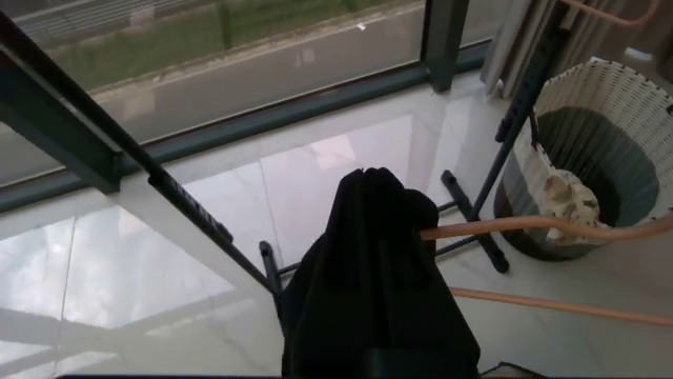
[request] Of point x=553, y=127 and point x=303, y=98, which one is farther from the camera?
[reply] point x=303, y=98
[request] What is the depth value of point x=32, y=316 (m)?
[reply] 1.21
[request] Under 0.9 m from the camera, point x=192, y=332?
[reply] No.
[request] What's the depth to point x=269, y=191 (m)?
[reply] 1.38
[request] How much is the distance from point x=303, y=98 to point x=192, y=332 (m)?
[reply] 1.01
[request] I'd like to know the distance between point x=473, y=308 and point x=247, y=224. Give it in m.
[reply] 0.85
[request] Of point x=473, y=308 and point x=247, y=224, which sits deeper in the scene?
[reply] point x=247, y=224
[request] Any idea how far point x=553, y=127 is from point x=32, y=316 (m)?
[reply] 1.92
